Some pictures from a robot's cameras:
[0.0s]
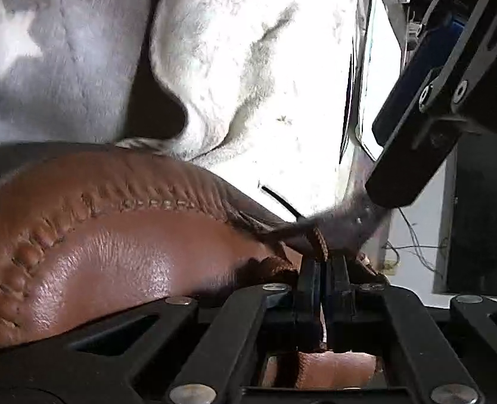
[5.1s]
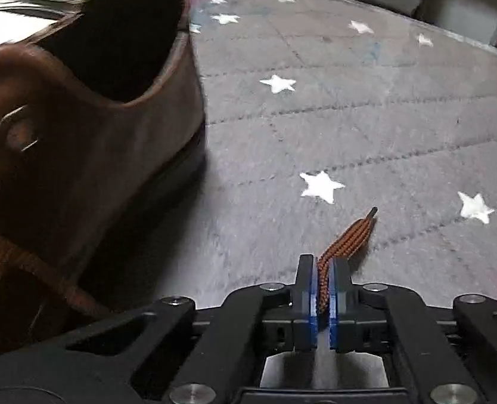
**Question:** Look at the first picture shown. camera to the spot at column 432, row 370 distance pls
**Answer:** The range from the camera to the spot at column 432, row 370 is 6 cm.

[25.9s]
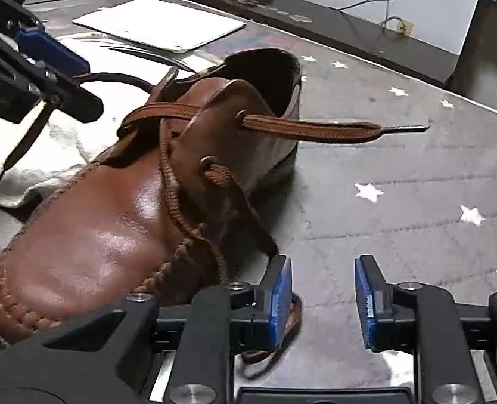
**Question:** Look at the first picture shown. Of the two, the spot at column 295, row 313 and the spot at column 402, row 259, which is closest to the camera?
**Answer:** Of the spot at column 295, row 313 and the spot at column 402, row 259, the camera is closer to the spot at column 295, row 313.

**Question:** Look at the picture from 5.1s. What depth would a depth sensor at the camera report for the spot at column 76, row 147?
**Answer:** The spot at column 76, row 147 has a depth from the camera of 11 cm.

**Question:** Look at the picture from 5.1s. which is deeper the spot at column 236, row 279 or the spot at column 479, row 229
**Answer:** Comparing the spot at column 236, row 279 with the spot at column 479, row 229, the object at greater depth is the spot at column 479, row 229.

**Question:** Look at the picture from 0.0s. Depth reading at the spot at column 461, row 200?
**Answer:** The range from the camera to the spot at column 461, row 200 is 223 cm.

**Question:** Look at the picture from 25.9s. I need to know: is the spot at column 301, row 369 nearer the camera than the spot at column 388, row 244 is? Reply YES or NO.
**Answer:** YES

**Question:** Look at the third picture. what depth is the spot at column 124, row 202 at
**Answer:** The depth of the spot at column 124, row 202 is 20 cm.

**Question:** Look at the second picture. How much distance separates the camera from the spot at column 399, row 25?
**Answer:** Seen from the camera, the spot at column 399, row 25 lies at a depth of 40 cm.

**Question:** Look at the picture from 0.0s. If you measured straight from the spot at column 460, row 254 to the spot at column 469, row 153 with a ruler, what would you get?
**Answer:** The spot at column 469, row 153 lies at a distance from the spot at column 460, row 254 of about 59 cm.

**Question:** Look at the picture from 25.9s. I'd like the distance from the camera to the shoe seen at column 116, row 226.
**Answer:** The image puts the shoe seen at column 116, row 226 at a depth of 19 cm.

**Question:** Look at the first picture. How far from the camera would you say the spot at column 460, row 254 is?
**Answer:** Along the camera's viewing axis, the spot at column 460, row 254 is 215 cm out.

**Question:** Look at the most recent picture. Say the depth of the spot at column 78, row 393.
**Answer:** From the look of it, the spot at column 78, row 393 is 6 cm from the camera.

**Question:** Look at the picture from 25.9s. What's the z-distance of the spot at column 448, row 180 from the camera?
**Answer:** The spot at column 448, row 180 appears at a camera distance of 37 cm.

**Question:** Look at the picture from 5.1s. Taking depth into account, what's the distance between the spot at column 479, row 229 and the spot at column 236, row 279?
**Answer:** The estimated distance from the spot at column 236, row 279 to the spot at column 479, row 229 is 13 cm.

